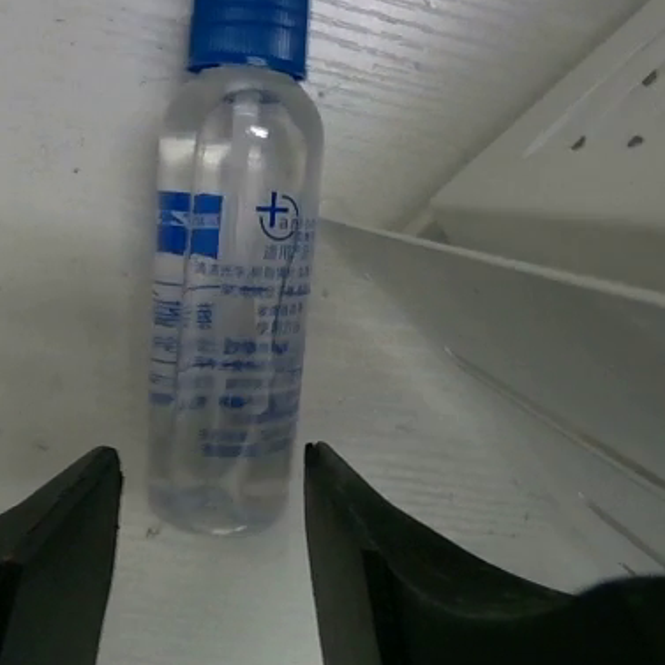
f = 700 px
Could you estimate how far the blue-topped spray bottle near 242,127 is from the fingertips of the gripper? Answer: 2.7 inches
